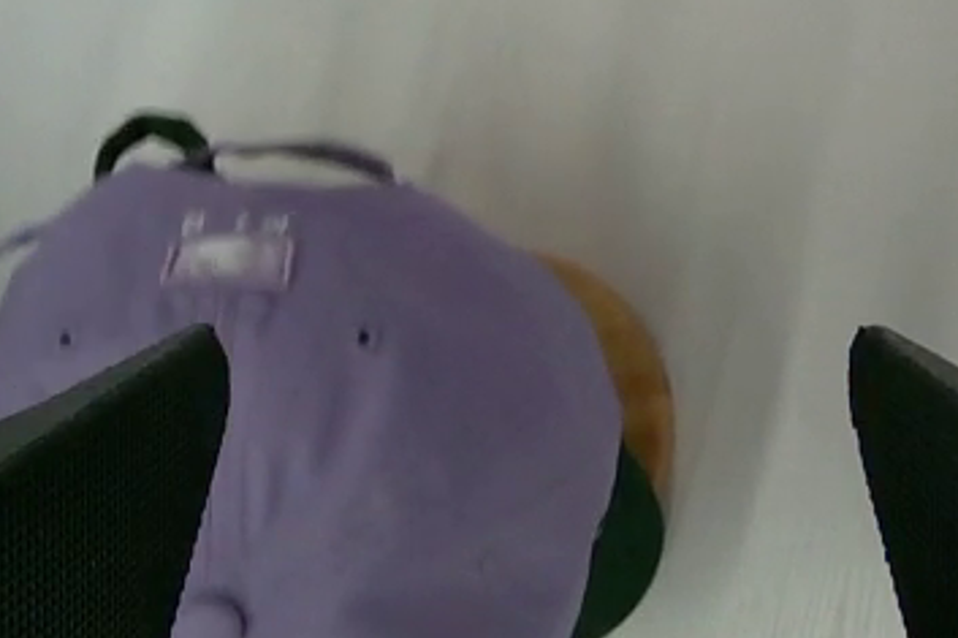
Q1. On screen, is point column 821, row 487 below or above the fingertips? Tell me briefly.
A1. Point column 821, row 487 appears below the fingertips in the frame.

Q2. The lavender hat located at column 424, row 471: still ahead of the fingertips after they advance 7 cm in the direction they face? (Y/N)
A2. N.

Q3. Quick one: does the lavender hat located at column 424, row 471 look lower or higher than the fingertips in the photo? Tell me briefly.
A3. The lavender hat located at column 424, row 471 is lower in the photo.

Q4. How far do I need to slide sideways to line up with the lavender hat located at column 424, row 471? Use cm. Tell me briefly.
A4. Looks like 2.9 cm left.

